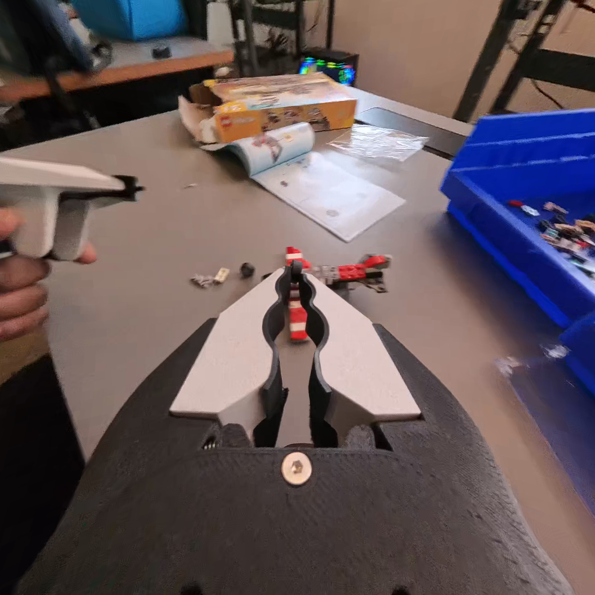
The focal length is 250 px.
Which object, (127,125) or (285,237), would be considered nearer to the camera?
(285,237)

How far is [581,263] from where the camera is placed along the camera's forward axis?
0.902 feet

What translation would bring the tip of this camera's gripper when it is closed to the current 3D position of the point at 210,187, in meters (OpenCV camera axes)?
(-0.125, -0.145, 0.211)

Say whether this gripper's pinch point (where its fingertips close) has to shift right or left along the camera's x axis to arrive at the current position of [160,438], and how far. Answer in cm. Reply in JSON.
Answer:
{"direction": "left", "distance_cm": 3.1}

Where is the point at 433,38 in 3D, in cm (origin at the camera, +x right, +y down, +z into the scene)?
(109.4, -208.1, 200.9)

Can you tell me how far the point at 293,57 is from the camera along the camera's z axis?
2.34 metres

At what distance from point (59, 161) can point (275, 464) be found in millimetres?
578

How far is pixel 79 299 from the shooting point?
0.24 m

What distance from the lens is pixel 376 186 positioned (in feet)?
1.21

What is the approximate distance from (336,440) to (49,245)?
0.770 feet

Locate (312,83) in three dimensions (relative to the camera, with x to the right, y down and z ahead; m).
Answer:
(0.031, -0.438, 0.510)

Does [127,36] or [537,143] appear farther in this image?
[127,36]

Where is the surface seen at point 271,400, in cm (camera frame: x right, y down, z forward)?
(-0.7, 3.0, 7.2)

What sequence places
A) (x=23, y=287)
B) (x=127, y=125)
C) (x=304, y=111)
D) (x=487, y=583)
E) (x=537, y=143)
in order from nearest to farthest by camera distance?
1. (x=487, y=583)
2. (x=23, y=287)
3. (x=537, y=143)
4. (x=304, y=111)
5. (x=127, y=125)

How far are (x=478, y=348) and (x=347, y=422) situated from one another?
206 mm

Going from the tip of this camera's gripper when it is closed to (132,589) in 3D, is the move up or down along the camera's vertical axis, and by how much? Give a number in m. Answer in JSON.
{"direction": "down", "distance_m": 0.058}

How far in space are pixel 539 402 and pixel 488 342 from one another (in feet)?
0.17

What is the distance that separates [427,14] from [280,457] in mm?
3118

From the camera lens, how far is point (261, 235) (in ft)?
0.99

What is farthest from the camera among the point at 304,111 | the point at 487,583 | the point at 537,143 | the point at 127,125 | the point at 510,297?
the point at 127,125

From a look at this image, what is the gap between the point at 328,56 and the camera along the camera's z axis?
2021 mm

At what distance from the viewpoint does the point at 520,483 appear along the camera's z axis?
0.525ft

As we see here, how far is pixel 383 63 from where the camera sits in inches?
92.42

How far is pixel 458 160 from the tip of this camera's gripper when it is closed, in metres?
0.27

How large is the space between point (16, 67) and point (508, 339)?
1261 millimetres

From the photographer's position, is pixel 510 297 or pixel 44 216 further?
pixel 510 297

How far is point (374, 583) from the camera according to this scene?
0.124 ft
